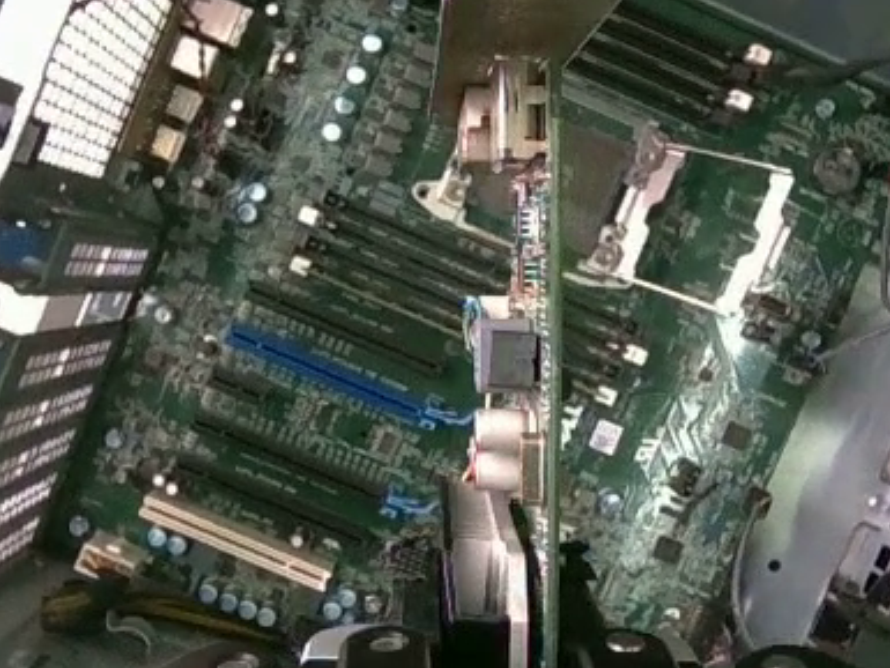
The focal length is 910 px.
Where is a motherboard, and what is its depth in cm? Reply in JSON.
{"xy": [278, 449], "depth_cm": 39.3}
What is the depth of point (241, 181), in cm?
39.1
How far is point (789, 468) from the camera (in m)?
0.41
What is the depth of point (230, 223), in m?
0.39
